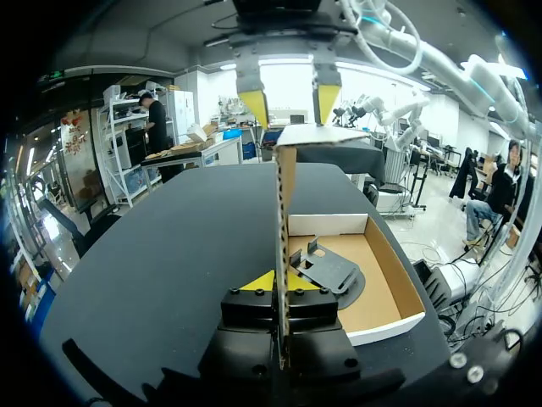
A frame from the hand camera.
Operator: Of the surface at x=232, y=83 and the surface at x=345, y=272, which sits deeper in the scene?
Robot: the surface at x=232, y=83
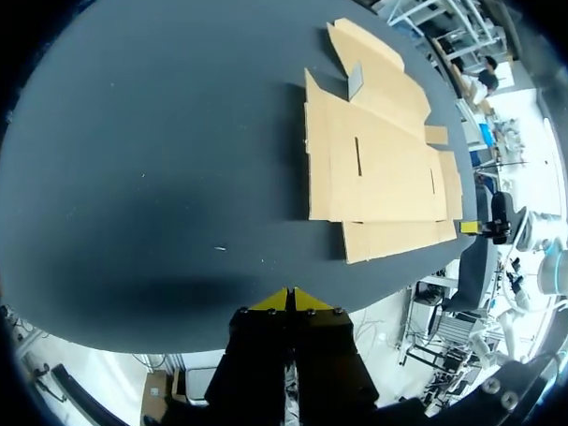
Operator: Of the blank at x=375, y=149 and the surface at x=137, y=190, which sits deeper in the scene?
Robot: the blank at x=375, y=149
